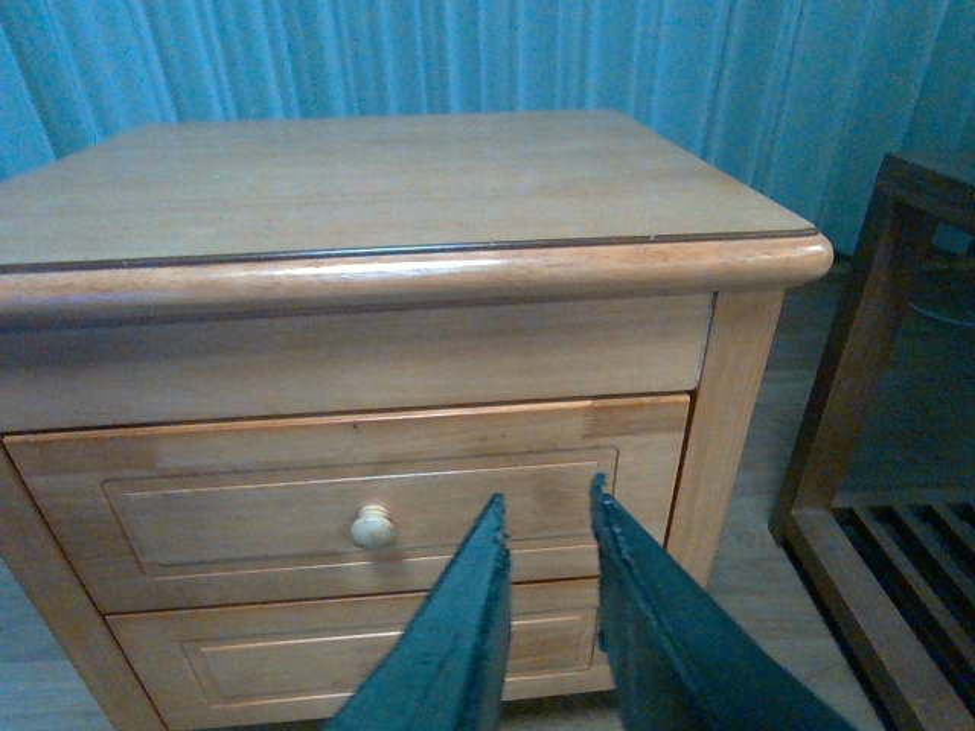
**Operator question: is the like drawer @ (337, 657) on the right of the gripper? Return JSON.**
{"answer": false}

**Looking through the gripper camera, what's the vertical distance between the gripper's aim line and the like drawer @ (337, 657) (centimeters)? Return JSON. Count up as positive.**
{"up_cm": -32.7}

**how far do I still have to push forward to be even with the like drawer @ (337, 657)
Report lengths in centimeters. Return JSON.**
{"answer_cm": 19.8}

